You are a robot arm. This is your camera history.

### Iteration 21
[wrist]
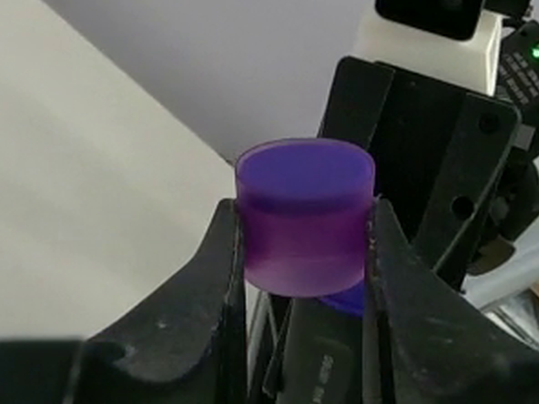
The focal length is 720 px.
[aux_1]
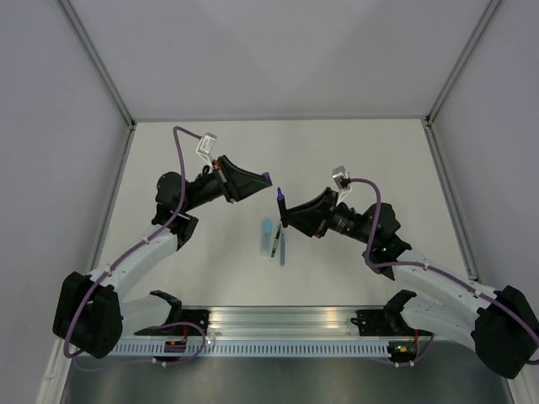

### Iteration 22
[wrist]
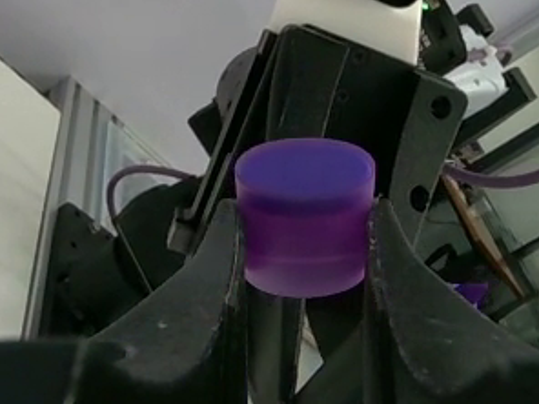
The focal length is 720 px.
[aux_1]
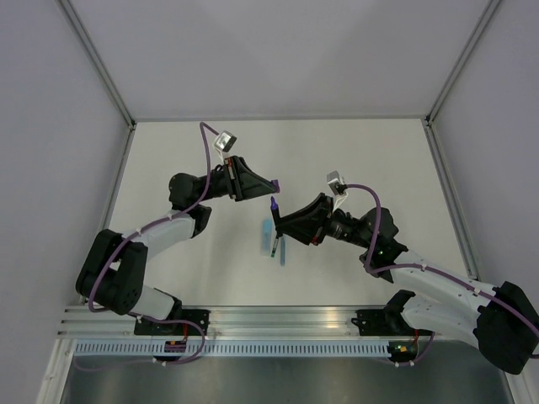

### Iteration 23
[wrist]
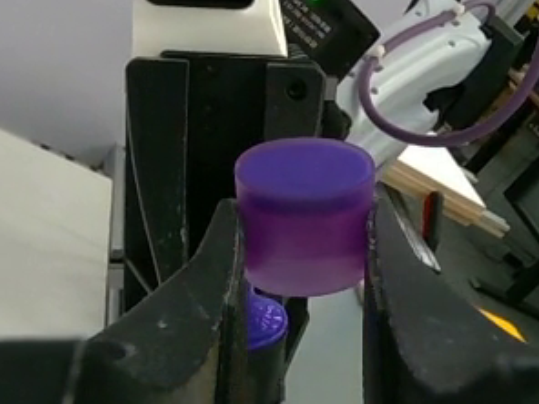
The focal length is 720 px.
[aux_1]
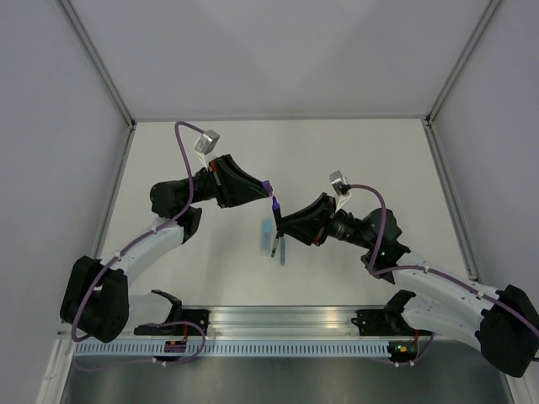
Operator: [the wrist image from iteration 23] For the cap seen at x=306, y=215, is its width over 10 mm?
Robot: Yes.
